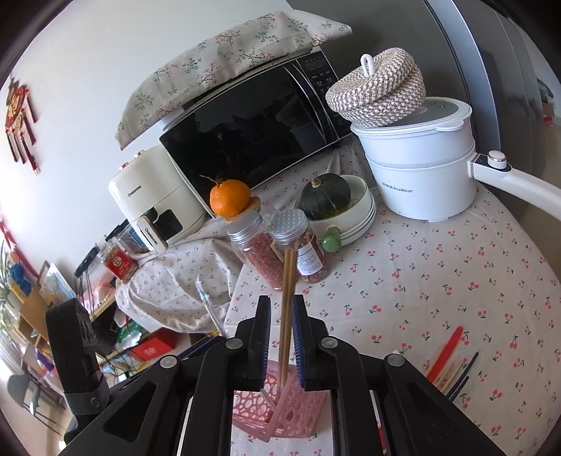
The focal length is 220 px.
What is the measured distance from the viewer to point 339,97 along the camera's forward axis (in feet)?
0.794

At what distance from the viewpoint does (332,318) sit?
30.0 centimetres

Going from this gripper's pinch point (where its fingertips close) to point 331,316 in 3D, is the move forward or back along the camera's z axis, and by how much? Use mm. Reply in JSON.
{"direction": "forward", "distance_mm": 173}

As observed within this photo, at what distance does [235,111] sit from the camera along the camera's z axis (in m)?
0.409

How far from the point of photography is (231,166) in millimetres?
474

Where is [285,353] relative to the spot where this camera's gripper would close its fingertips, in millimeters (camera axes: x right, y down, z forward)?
(2, 44, 20)

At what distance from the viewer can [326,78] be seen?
39.7 centimetres

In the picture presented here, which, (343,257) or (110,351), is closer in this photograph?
(343,257)

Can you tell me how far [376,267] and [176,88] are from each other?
52.8cm

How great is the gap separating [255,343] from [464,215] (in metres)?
0.406

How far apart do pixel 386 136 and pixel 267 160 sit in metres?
0.304

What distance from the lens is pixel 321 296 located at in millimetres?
340

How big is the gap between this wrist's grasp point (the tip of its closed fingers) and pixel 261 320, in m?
0.035

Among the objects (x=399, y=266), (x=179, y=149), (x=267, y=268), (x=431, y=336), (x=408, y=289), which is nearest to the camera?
(x=431, y=336)

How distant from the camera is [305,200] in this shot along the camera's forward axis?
392mm

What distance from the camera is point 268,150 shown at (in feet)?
1.569

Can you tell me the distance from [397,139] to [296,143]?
0.289 m

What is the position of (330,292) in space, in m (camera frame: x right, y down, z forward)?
(0.078, 0.073, 0.337)

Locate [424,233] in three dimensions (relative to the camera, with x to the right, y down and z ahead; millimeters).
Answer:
(246, -23, 315)

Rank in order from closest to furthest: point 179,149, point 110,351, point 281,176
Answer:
point 179,149 < point 281,176 < point 110,351

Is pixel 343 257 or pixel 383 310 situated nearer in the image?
pixel 383 310

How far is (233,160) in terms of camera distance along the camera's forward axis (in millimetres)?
469

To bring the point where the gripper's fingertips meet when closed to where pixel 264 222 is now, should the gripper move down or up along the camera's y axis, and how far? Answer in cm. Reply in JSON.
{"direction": "up", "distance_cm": 7.4}

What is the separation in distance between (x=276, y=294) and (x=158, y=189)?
0.428m

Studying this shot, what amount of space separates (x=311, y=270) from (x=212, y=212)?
0.306m

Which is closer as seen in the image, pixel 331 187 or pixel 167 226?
pixel 331 187

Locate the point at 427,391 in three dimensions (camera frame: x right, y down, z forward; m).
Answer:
(0.047, 0.047, 0.046)
